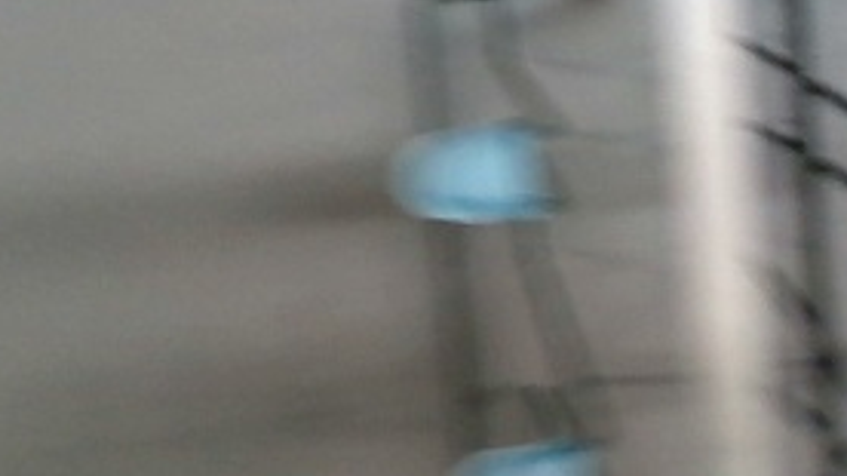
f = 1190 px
The longest measurement of the light blue cup at (483, 173) is around 5.3 centimeters.
The width across the light blue cup at (483, 173) works out to 3.3 centimeters.
